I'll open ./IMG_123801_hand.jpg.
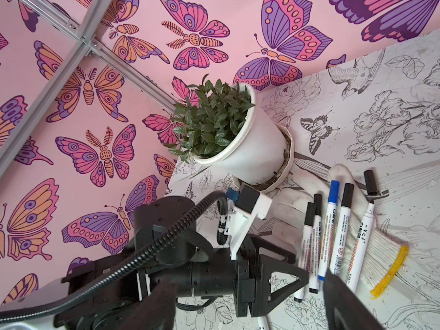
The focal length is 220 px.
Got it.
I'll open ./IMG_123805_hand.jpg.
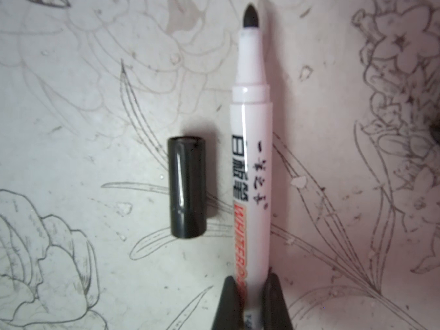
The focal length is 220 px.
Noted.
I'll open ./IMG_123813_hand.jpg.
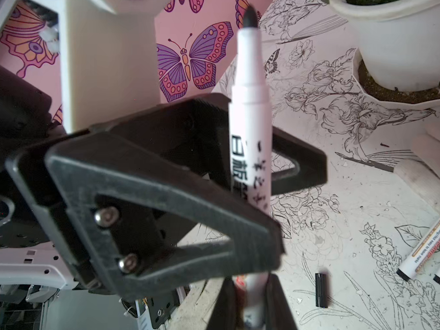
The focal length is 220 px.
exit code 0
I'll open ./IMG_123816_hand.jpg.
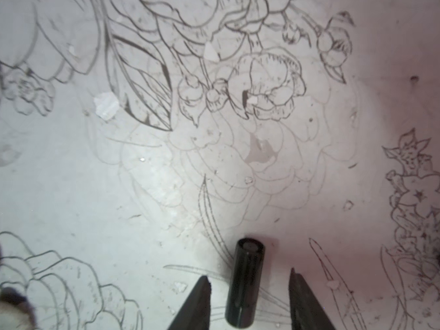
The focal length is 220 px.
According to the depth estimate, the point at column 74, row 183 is 11.7 cm from the camera.
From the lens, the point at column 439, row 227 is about 8.6 cm away.
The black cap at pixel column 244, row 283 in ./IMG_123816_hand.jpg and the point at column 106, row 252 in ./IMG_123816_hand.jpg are 7.1 cm apart.
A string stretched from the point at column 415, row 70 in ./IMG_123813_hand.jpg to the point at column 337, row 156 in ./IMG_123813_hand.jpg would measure 12.9 cm.
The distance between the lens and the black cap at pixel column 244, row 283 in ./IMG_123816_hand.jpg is 9.7 cm.
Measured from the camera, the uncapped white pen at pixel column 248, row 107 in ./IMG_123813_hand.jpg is 6.4 cm away.
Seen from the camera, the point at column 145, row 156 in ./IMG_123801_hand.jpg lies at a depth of 82.0 cm.
